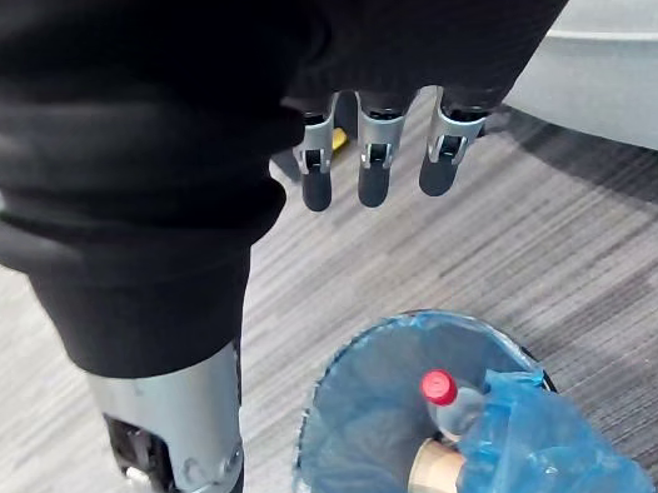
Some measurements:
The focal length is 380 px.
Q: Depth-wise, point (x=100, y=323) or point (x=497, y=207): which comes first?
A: Point (x=100, y=323).
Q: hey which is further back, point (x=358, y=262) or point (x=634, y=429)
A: Point (x=358, y=262).
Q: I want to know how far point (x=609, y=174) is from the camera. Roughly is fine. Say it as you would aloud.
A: Sixty-two centimetres.
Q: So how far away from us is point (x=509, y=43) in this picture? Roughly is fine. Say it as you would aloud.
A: Seven centimetres.
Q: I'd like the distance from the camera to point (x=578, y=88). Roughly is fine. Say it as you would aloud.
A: Thirty-four centimetres.
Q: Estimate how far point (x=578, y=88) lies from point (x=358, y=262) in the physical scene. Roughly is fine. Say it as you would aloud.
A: Fifty-one centimetres.
